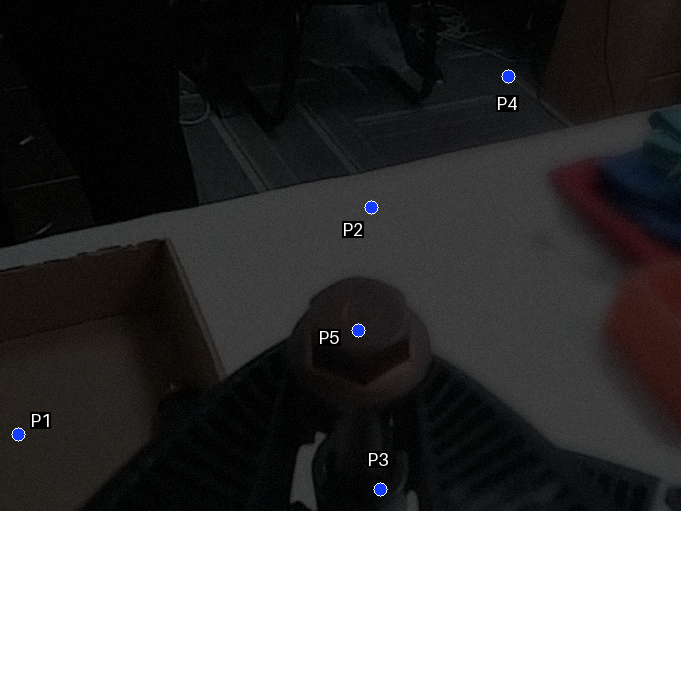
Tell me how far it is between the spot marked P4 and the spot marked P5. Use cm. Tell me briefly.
About 204.8 cm apart.
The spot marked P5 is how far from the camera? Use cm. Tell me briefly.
Depth: 11.3 cm.
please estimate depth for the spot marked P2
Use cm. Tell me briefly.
53.2 cm, roughly.
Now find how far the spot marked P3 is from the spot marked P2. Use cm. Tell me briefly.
Somewhere around 40.2 cm.
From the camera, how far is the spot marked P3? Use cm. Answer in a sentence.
The depth is 13.8 cm.
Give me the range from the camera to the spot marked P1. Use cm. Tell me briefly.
37.9 cm from the camera.
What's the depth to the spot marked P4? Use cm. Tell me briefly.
203.6 cm.
